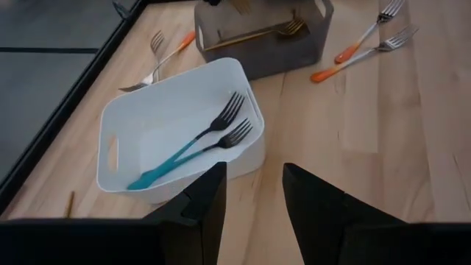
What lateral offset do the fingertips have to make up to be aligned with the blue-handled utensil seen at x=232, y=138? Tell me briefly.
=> Just about 1.7 cm to the left.
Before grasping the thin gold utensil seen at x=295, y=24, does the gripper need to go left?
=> no
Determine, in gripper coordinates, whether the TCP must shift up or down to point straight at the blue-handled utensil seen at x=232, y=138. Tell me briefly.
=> The gripper should go down.
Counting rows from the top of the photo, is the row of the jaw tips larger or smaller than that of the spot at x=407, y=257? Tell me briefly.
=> The row number is smaller for the jaw tips.
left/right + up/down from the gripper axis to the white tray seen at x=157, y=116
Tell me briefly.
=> You'd move 13.2 cm to the left and 4.3 cm down.
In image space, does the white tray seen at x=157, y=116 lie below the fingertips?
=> No.
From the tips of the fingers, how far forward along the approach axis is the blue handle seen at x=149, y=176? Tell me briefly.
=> Approximately 17.5 cm.
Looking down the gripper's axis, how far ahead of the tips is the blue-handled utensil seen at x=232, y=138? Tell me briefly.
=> 21.7 cm or so.
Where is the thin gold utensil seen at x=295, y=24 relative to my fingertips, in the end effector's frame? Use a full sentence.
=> Move the gripper 9.3 cm to the right, 9.5 cm up and 36.8 cm forward.
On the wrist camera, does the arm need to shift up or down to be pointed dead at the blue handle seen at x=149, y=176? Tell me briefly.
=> It's down.
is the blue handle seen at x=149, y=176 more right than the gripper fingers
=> no
